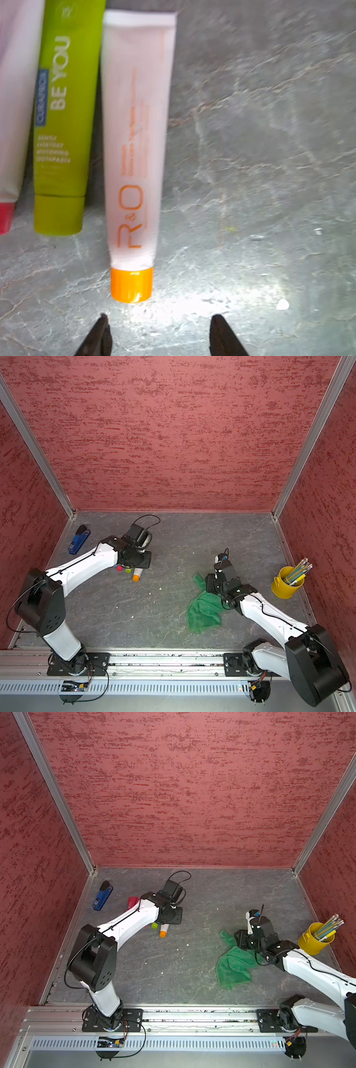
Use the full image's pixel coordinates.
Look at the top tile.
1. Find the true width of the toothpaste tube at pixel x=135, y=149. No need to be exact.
39 millimeters
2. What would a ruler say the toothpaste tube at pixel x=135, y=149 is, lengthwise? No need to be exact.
175 millimeters
